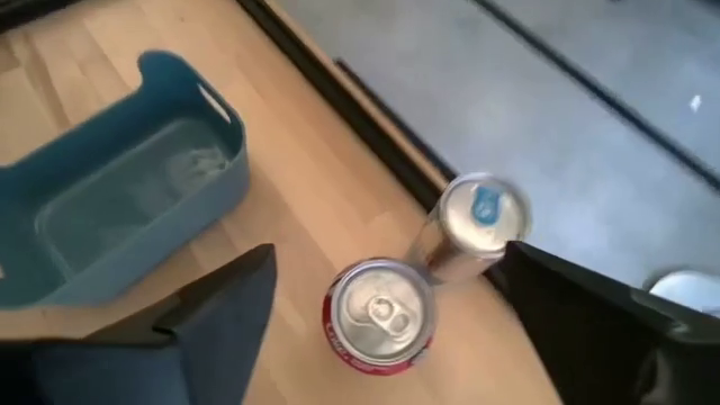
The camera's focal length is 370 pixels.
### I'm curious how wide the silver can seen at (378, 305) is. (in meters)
0.059 m wide.

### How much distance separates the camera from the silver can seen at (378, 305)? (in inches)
The silver can seen at (378, 305) sits about 7.7 in away.

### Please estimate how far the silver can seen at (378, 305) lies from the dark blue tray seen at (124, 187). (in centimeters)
The distance is about 28.7 cm.

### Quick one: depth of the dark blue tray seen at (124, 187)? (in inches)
Depth: 13.7 in.

